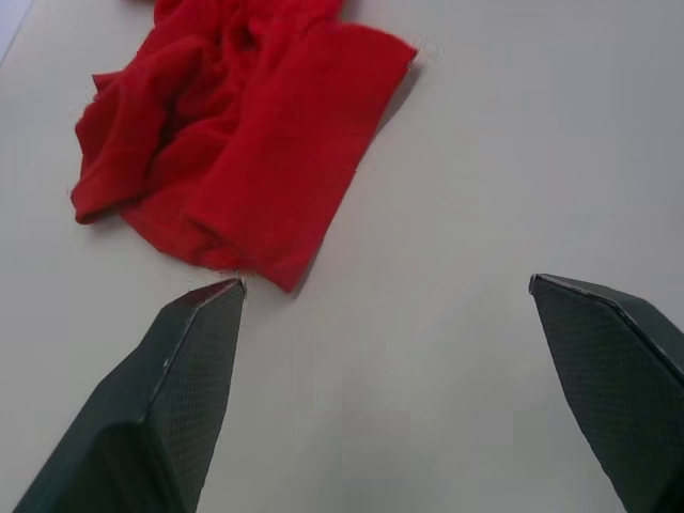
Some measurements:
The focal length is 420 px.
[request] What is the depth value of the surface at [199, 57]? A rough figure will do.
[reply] 0.21 meters
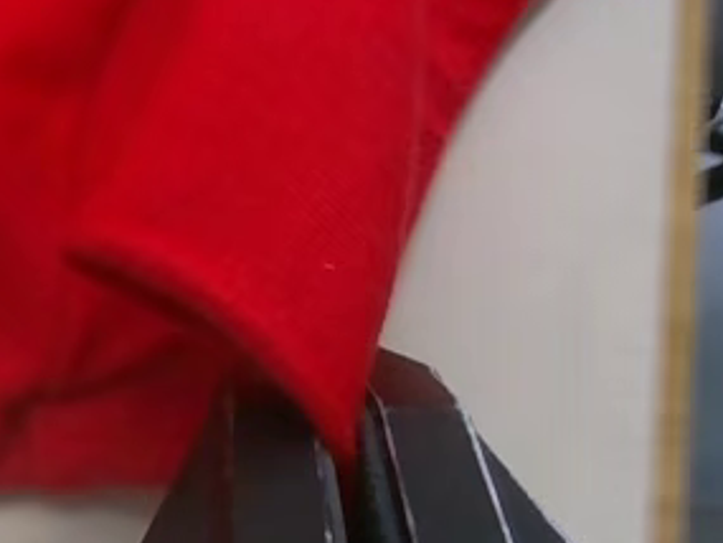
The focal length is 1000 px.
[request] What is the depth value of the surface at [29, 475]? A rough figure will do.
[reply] 0.09 meters
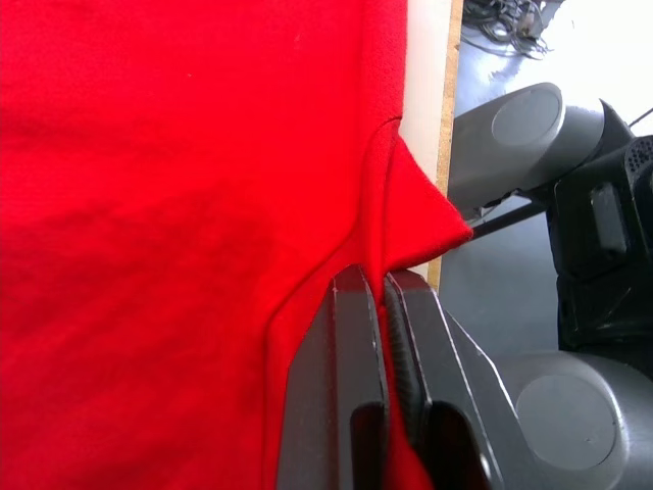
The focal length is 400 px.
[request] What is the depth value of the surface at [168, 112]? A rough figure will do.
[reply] 0.12 meters
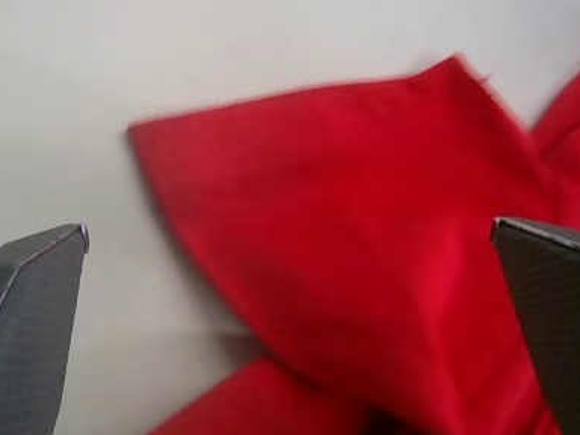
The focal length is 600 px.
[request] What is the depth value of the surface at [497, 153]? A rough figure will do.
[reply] 0.19 meters
